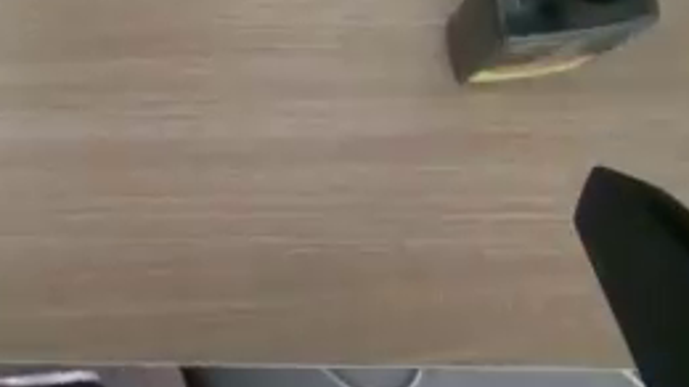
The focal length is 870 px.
How far off is the spot at pixel (544, 107) from whoever took this picture?
1. 45.6 centimetres
2. 83.9 centimetres
3. 24.8 centimetres
1.
What's the range from the camera to the spot at pixel (412, 136)?
1. 120.3 centimetres
2. 73.4 centimetres
3. 44.8 centimetres
3.
How far does the spot at pixel (300, 192) lie from the point of view of this shot?
1. 44.1 centimetres
2. 91.4 centimetres
1.
Depth to the spot at pixel (160, 30), please.
1. 9.9 centimetres
2. 20.9 centimetres
3. 44.1 centimetres
4. 93.0 centimetres
3.
Distance from the spot at pixel (300, 192) to the spot at pixel (390, 110)?
1. 9.8 centimetres
2. 6.0 centimetres
3. 15.9 centimetres
2.
Camera-to-spot at pixel (364, 218) range?
1. 7.4 centimetres
2. 24.4 centimetres
3. 13.4 centimetres
4. 44.3 centimetres
4.
The spot at pixel (390, 110): more than 30 centimetres from the lens or not?
1. Yes
2. No
1.
Estimate the distance between the camera and the spot at pixel (86, 80).
1. 43.6 centimetres
2. 73.4 centimetres
1.
